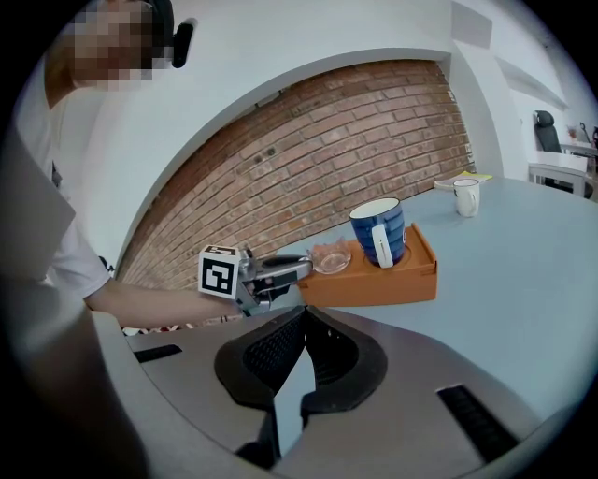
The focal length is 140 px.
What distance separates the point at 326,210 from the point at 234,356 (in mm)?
639

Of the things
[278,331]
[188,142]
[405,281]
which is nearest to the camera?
[278,331]

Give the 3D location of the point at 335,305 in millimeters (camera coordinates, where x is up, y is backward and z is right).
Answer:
(-130, -262, 61)

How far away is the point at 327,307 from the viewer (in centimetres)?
27.6

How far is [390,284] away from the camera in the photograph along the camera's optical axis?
0.634ft

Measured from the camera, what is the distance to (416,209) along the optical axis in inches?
17.80

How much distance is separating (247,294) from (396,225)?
9.20 inches

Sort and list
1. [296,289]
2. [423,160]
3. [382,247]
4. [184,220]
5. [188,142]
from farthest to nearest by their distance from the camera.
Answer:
1. [184,220]
2. [423,160]
3. [188,142]
4. [296,289]
5. [382,247]

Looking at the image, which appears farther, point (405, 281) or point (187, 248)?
point (187, 248)

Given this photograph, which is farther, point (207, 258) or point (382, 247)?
point (207, 258)

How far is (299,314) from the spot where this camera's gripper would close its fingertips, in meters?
0.013

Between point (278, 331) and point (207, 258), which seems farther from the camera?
point (207, 258)

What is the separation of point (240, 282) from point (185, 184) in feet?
2.762

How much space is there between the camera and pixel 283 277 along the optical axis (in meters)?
0.229

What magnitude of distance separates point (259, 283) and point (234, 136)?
0.698 meters

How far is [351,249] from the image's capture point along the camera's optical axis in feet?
0.917

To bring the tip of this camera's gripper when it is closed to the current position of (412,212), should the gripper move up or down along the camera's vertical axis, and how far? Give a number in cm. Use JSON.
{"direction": "up", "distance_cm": 15.2}

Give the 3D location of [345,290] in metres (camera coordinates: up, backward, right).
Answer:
(-0.089, -0.234, 0.070)

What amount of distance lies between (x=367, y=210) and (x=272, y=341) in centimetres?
21.1

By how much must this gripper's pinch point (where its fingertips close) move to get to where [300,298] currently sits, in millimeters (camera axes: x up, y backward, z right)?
(-92, -225, -5)

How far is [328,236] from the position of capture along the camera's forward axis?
0.607 metres

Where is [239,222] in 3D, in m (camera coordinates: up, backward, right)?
(0.093, -0.707, -0.348)

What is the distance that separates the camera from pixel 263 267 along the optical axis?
0.240 metres

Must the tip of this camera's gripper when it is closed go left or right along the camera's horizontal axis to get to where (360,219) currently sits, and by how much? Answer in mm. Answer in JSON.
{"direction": "right", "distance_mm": 80}

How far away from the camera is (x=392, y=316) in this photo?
0.191 metres

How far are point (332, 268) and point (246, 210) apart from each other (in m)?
0.586

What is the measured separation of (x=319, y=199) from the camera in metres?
0.628
